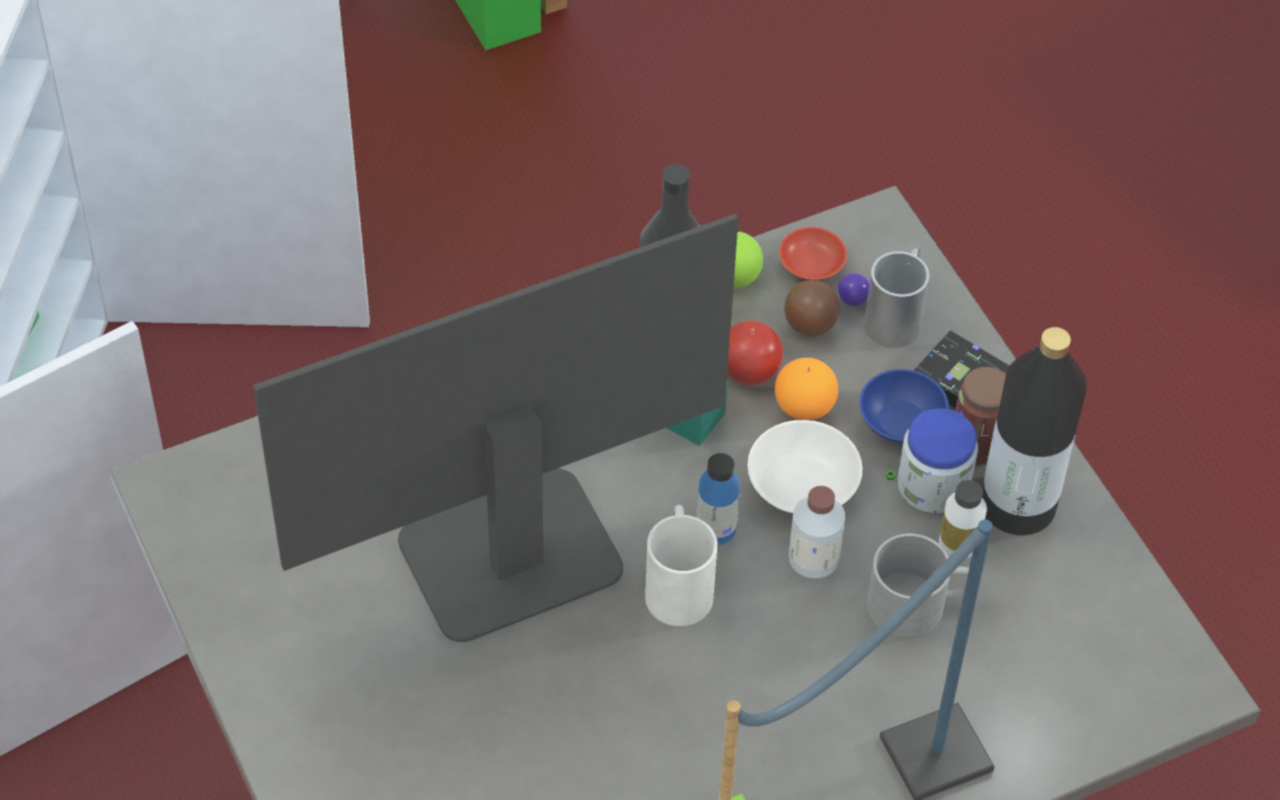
**Ignore everything else; how wide is the bowl at column 813, row 253?**
0.08 m

**Measure longest side of the mug at column 680, row 569.**
0.13 m

**What's the z-distance of the bowl at column 813, row 253 from the camera?**
3.40 m

